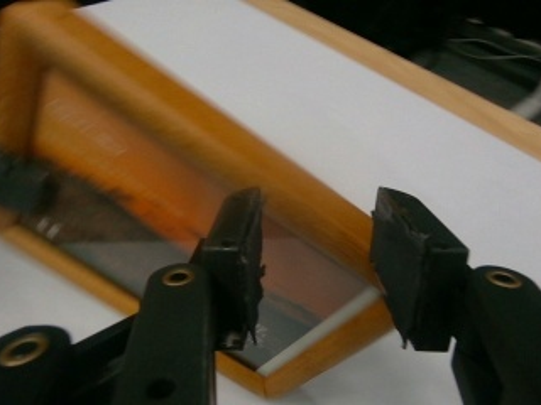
Operator: Is the spot at pixel (x=508, y=125) further away from the camera than the spot at pixel (x=344, y=189)?
Robot: Yep
Operator: At what distance from the camera does the spot at pixel (x=240, y=225) appear? In millimeters, please. A rough figure will do.
Robot: 81 millimeters
Operator: Estimate the camera's range to the spot at pixel (x=366, y=331). In millimeters, please. A rough figure will do.
Robot: 144 millimeters
Operator: Which of the spot at pixel (x=63, y=316) and the spot at pixel (x=229, y=186) is the camera farther from?
Robot: The spot at pixel (x=63, y=316)
Operator: How far off is the spot at pixel (x=293, y=108) from whoever took this picture? In millimeters, please. A rough figure will do.
Robot: 377 millimeters
